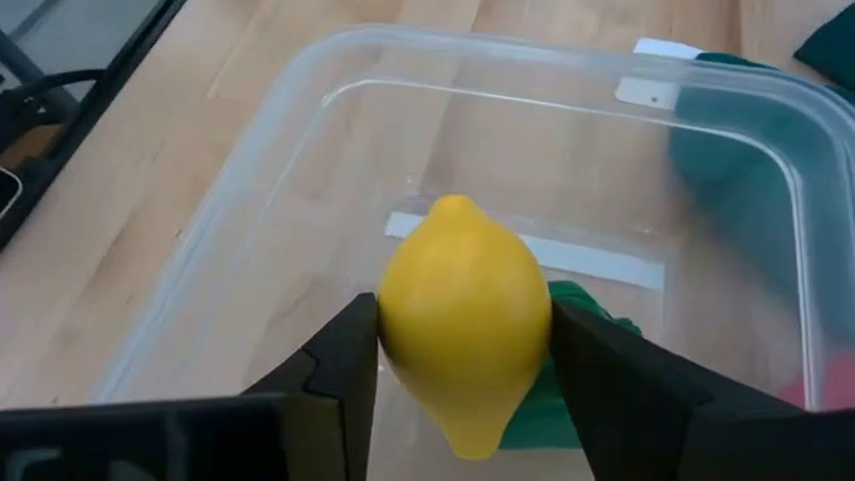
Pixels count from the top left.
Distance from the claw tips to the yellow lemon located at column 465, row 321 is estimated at 0.020m.
